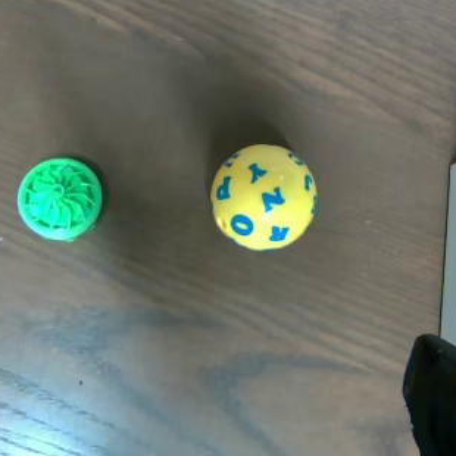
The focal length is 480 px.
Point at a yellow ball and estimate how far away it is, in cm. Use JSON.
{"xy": [264, 191], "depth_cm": 26.9}
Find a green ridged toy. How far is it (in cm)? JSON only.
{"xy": [61, 189], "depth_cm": 29.6}
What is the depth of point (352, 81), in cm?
36.8
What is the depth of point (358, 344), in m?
0.317
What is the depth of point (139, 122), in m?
0.342
